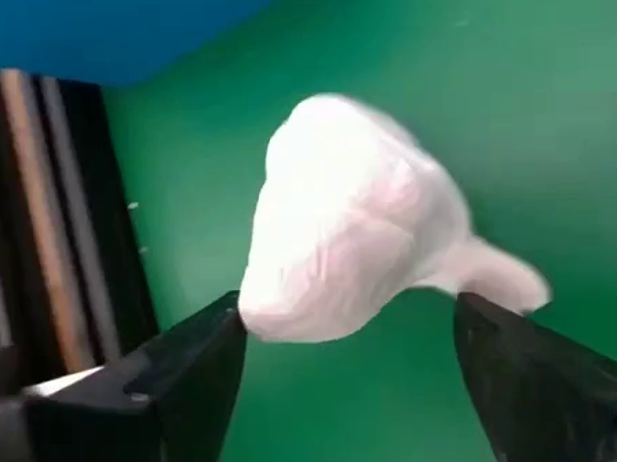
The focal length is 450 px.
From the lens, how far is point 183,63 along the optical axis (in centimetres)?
15.8

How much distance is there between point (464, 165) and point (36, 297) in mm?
164

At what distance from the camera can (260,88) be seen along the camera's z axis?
14.6 cm

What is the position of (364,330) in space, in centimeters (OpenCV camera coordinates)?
(1.6, 3.0, 13.3)

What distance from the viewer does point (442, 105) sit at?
0.403 feet

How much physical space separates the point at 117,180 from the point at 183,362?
119 millimetres

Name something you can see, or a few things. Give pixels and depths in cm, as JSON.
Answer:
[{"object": "white garlic bulb", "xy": [354, 217], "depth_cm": 10.2}, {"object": "blue tray", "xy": [58, 10], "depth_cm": 11.0}]

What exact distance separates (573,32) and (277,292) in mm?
97

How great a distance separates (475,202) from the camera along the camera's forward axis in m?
0.12

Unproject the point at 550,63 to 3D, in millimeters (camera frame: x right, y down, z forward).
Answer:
(61, -42, 113)

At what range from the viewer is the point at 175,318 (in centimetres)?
15.9

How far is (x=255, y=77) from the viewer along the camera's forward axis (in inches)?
5.77

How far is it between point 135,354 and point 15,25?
0.304 feet

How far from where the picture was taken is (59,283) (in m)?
0.16

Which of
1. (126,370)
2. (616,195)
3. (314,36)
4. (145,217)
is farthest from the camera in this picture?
(145,217)

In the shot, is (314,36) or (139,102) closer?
(314,36)

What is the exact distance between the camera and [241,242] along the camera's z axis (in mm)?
148

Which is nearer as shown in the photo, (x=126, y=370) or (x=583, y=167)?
(x=126, y=370)
